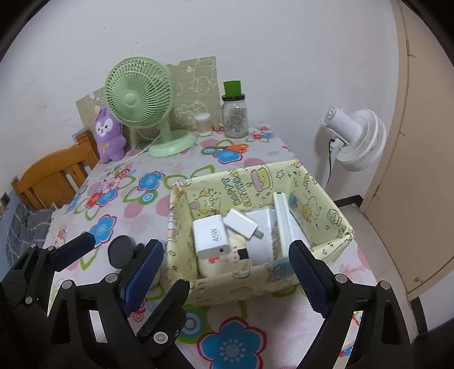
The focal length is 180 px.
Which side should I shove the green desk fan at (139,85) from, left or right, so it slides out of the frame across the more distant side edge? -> Left.
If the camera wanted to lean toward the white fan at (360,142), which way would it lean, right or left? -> Right.
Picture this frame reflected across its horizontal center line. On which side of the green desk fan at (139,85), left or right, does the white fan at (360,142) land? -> Right.
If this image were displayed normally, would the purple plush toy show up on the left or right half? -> Left.
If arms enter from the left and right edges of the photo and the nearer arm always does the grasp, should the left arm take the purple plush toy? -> Yes.
